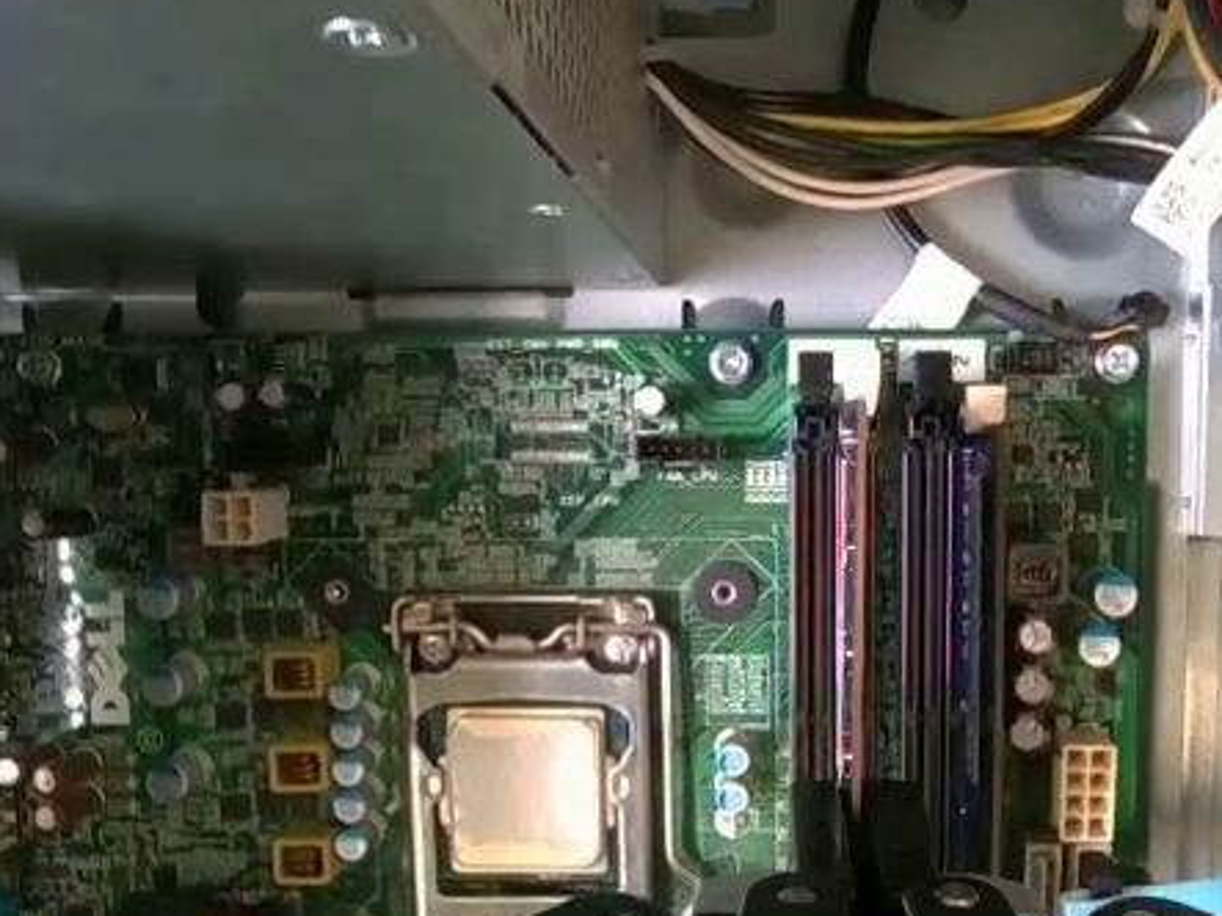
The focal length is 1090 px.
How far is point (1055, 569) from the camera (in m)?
0.202
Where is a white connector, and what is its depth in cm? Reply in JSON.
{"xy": [238, 520], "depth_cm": 19.9}
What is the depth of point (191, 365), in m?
0.207
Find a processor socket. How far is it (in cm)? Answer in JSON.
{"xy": [528, 795], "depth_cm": 20.9}
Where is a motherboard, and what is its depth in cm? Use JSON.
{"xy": [348, 652], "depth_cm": 21.1}
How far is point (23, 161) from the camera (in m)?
0.110
